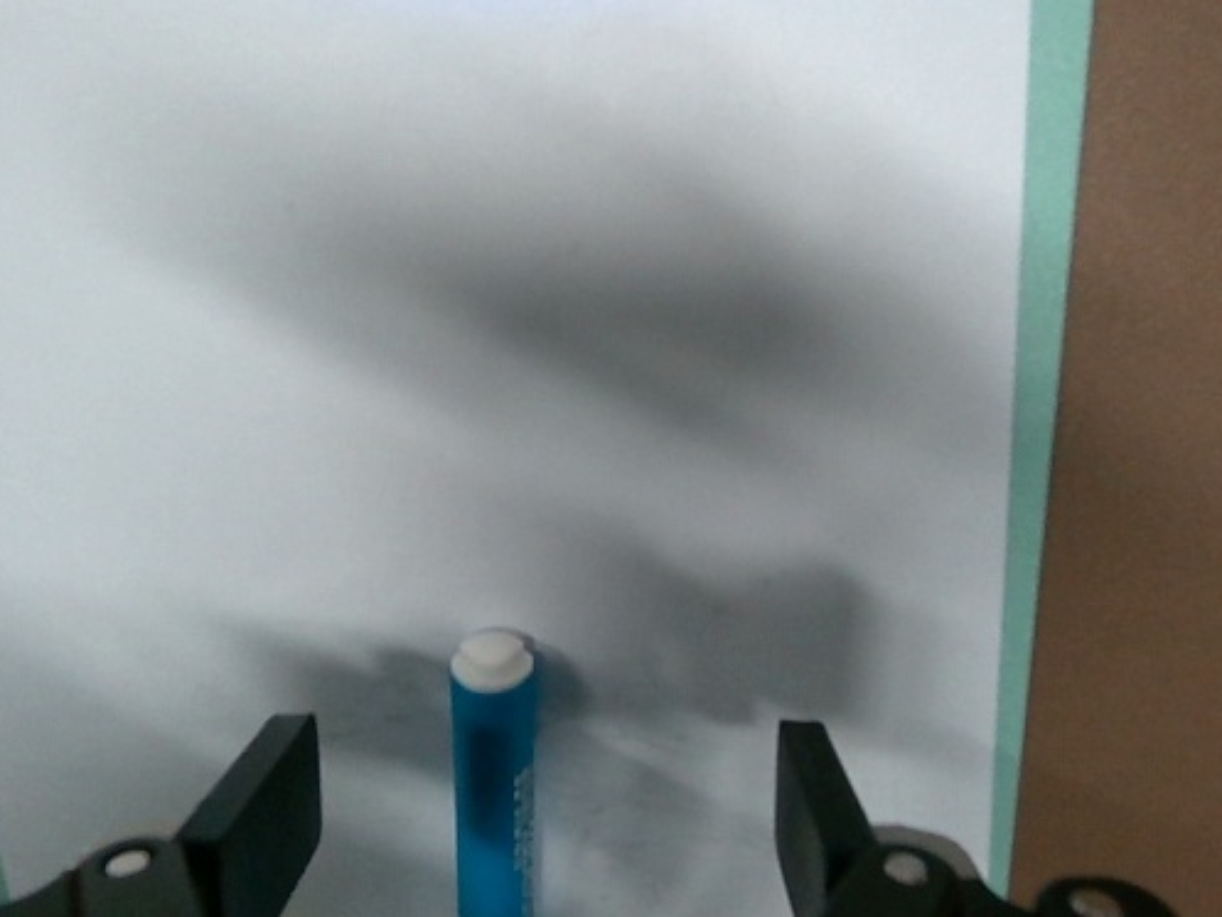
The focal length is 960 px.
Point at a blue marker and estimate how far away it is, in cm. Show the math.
Location: (490, 672)
Edges: (456, 813), (532, 813)
Apparent size = 532 − 456 = 76 px
Real size ≈ 1.5 cm
Depth = focal length × real size / apparent size = 960 × 1.5 / 76 = 18.9 cm
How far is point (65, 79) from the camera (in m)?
0.163
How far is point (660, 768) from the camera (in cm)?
18.9
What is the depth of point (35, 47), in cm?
16.1
